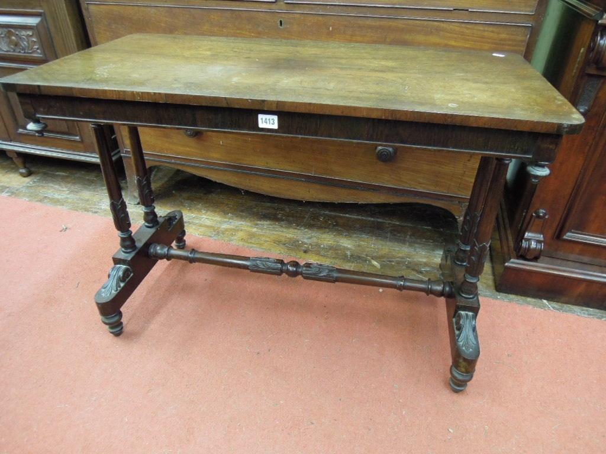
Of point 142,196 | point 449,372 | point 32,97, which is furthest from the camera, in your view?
point 142,196

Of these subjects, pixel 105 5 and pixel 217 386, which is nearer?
pixel 217 386

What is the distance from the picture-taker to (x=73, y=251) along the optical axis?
1870mm

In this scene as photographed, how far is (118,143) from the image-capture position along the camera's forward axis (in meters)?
2.13

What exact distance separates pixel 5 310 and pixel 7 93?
4.17 feet

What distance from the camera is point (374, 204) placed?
7.59ft

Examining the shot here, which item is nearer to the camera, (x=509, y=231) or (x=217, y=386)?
(x=217, y=386)

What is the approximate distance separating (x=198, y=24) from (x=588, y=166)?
1530 millimetres

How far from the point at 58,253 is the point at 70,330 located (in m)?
0.52

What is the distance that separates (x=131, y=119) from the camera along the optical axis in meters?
1.10

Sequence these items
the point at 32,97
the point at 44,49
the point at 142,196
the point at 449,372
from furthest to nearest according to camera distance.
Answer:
the point at 44,49 > the point at 142,196 > the point at 449,372 > the point at 32,97

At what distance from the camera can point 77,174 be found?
2512 millimetres

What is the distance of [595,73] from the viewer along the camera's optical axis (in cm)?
127

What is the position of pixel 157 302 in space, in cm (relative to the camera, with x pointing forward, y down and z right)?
(160, 29, -56)

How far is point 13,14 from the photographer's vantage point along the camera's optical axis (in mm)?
1945

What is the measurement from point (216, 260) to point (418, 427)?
0.89 meters

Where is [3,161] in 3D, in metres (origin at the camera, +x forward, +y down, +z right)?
(2.64, -0.41, -1.89)

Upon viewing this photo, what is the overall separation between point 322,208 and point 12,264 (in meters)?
1.44

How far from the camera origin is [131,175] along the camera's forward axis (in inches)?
83.5

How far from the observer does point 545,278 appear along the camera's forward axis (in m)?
1.60

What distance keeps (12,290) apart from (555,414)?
1.95 meters

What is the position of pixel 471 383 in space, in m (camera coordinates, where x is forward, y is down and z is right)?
(1.32, 0.50, 0.53)

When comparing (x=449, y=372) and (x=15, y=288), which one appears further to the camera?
(x=15, y=288)
